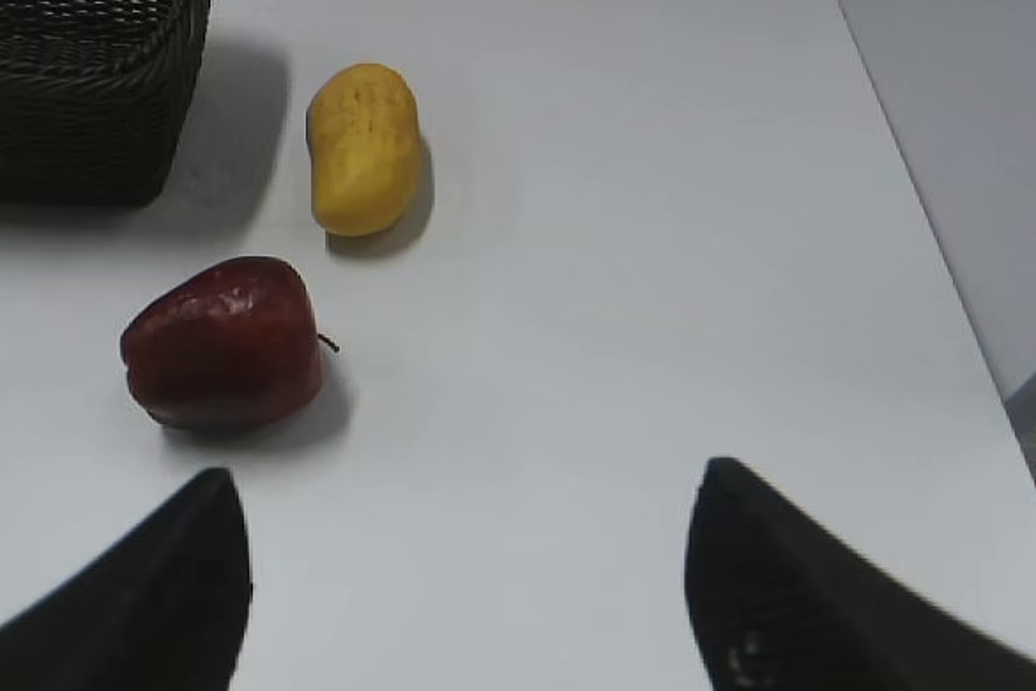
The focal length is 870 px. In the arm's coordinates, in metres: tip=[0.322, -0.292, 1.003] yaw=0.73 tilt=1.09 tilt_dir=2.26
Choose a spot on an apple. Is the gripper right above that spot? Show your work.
Apple: at (227, 343)
Where the gripper would land: below the image
Gap right in the image ≈ -0.081 m
Gap up in the image ≈ 0.165 m
Image right, in the arm's axes = (cos(yaw), sin(yaw)) = (cos(0.73), sin(0.73)) = (0.745, 0.667)
Image up, in the arm's axes = (-sin(yaw), cos(yaw)) = (-0.667, 0.745)
Move = gap right × image right + gap up × image up = -0.081 × (0.745, 0.667) + 0.165 × (-0.667, 0.745) = (-0.170, 0.069) m
Target = tip + move = (0.322, -0.292) + (-0.170, 0.069) = (0.152, -0.223) m
Distance to move = √((-0.170)² + 0.069²) = 0.183 m
Lined up (within 0.02 m)? 0.183 ≥ 0.02, so no
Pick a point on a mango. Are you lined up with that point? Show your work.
Mango: at (363, 147)
Where the gripper would land: below the image
Gap right in the image ≈ -0.036 m
Gap up in the image ≈ 0.305 m
Image right, in the arm's axes = (cos(yaw), sin(yaw)) = (cos(0.73), sin(0.73)) = (0.745, 0.667)
Image up, in the arm's axes = (-sin(yaw), cos(yaw)) = (-0.667, 0.745)
Move = gap right × image right + gap up × image up = -0.036 × (0.745, 0.667) + 0.305 × (-0.667, 0.745) = (-0.230, 0.203) m
Target = tip + move = (0.322, -0.292) + (-0.230, 0.203) = (0.092, -0.089) m
Distance to move = √((-0.230)² + 0.203²) = 0.307 m
Lined up (within 0.02 m)? 0.307 ≥ 0.02, so no
